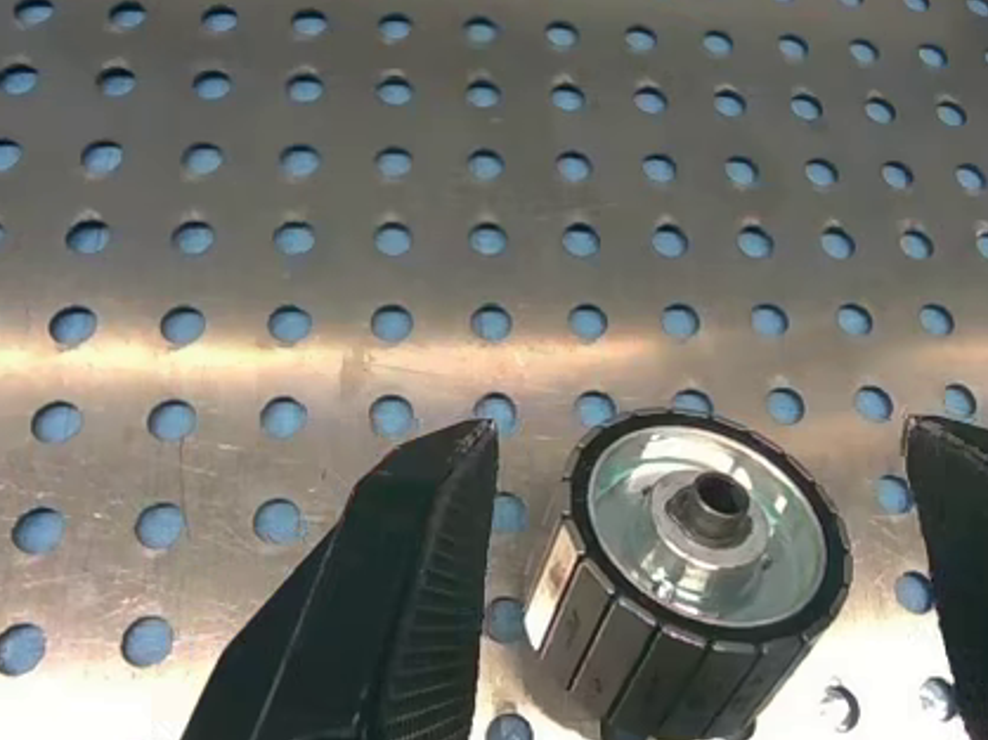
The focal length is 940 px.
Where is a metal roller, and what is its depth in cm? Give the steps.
Position in the image: (696, 561)
Endpoints: (578, 699), (772, 445)
Apparent size = sqrt((772 - 578)**2 + (699 - 445)**2) = 320 px
Physical size ~ 4.7 cm
Depth = focal length * physical size / apparent size = 940 * 4.7 / 320 = 13.8 cm
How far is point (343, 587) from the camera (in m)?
0.069
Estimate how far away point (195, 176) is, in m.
0.173
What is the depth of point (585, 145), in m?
0.193
